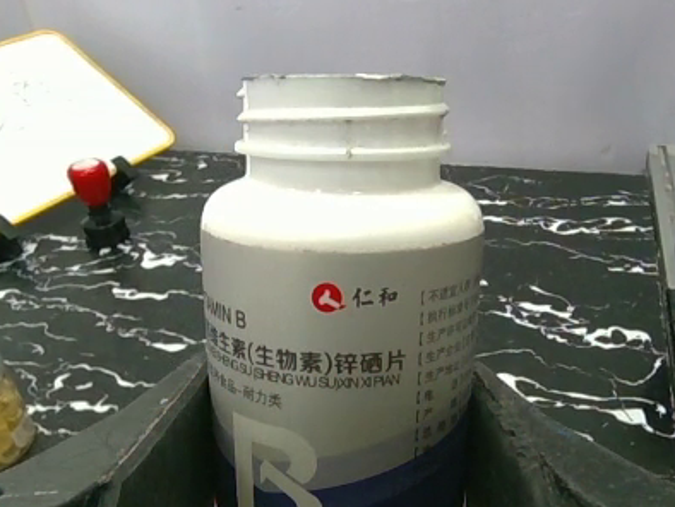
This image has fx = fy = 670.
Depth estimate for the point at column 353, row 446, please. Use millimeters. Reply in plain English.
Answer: The point at column 353, row 446 sits 107 mm from the camera.
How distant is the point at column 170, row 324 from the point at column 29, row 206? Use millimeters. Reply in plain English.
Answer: The point at column 29, row 206 and the point at column 170, row 324 sit about 235 mm from each other.
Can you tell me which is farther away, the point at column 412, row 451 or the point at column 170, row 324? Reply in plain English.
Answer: Of the point at column 412, row 451 and the point at column 170, row 324, the one with the larger depth is the point at column 170, row 324.
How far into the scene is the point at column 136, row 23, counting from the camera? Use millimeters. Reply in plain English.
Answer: From the lens, the point at column 136, row 23 is about 814 mm away.
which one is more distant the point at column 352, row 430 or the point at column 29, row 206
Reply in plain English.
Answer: From the camera's viewpoint, the farther of the point at column 352, row 430 and the point at column 29, row 206 is the point at column 29, row 206.
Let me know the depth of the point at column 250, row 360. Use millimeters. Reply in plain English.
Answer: The scene depth at the point at column 250, row 360 is 108 mm.
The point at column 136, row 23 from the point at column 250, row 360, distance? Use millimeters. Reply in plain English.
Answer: A straight line from the point at column 136, row 23 to the point at column 250, row 360 would be 796 mm long.
